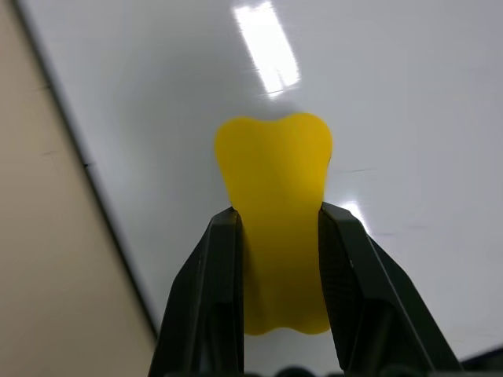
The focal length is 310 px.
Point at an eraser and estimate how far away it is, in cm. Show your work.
Position in the image: (272, 180)
Endpoints: (273, 120), (276, 329)
Span in pixels = sqrt((276 - 273)^2 + (329 - 120)^2) = 209 px
Real span: about 6.0 cm
Distance = focal length * real span / span in pixels = 310 * 6.0 / 209 = 8.9 cm
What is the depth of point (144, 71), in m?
0.110
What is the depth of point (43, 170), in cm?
10.7
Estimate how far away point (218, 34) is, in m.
0.109
